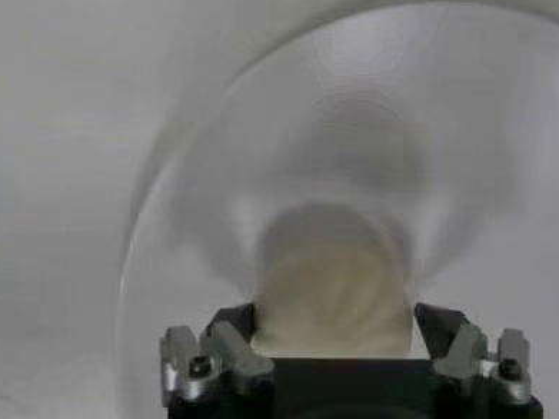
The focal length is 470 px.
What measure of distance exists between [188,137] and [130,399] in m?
0.127

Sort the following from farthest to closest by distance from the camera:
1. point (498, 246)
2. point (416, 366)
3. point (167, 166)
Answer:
1. point (498, 246)
2. point (167, 166)
3. point (416, 366)

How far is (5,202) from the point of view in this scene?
0.800ft

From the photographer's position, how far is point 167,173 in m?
0.219

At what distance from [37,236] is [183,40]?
0.403 ft

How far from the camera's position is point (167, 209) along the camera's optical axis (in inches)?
8.75

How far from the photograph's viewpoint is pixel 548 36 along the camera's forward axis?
21.7cm

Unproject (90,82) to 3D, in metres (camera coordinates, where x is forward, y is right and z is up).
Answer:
(0.240, -0.094, 0.064)

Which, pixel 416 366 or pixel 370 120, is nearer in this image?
pixel 416 366

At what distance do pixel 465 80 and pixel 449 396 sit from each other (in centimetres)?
15.5

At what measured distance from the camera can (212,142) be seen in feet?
0.721

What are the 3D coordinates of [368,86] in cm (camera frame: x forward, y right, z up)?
(22.7, 4.4, 6.0)

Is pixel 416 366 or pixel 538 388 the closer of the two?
pixel 416 366

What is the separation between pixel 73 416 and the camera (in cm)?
25.1

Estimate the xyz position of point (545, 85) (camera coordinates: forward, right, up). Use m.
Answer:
(0.225, 0.135, 0.063)

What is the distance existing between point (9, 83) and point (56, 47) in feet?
0.095

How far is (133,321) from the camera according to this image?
0.749ft

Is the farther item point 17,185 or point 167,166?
point 17,185

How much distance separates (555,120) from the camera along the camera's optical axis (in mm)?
229

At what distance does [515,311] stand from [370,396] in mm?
143

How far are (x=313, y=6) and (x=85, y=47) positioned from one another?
117mm

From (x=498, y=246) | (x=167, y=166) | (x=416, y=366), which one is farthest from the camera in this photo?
(x=498, y=246)

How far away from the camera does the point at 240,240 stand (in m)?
0.236
